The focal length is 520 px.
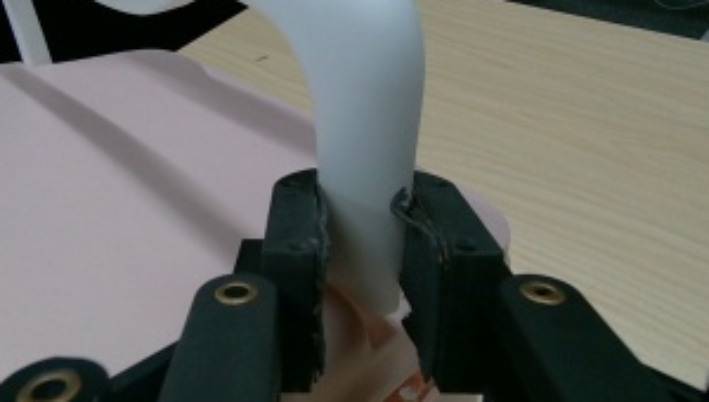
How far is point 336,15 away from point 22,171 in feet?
0.46

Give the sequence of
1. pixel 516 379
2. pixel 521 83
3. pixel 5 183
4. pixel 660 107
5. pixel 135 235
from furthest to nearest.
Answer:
pixel 521 83 > pixel 660 107 > pixel 5 183 > pixel 135 235 > pixel 516 379

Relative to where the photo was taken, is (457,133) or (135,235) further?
(457,133)

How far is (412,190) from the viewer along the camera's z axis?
9.6 centimetres

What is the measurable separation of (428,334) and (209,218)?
0.262 feet

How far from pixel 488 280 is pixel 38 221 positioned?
0.424 ft

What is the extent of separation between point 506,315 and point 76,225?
0.12 metres

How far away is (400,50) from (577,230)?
0.993 ft

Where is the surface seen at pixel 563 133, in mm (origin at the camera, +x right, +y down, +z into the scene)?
(162, -53, 410)

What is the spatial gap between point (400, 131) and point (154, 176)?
0.350ft

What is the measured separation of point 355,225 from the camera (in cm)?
9.6

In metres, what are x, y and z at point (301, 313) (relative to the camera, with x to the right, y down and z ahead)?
(-0.008, 0.016, 0.075)

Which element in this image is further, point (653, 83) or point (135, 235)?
point (653, 83)

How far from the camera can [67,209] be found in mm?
151

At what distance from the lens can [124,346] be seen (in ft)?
0.31

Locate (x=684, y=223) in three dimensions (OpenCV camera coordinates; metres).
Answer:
(0.208, 0.014, 0.341)

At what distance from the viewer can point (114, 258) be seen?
12.6 cm

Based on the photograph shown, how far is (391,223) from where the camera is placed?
96mm

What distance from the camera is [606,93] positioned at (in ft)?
1.43

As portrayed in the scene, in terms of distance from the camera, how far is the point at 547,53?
488 millimetres

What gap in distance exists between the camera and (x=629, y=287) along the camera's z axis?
0.32m

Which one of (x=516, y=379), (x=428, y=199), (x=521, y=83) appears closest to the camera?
(x=516, y=379)

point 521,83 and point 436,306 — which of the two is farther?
point 521,83
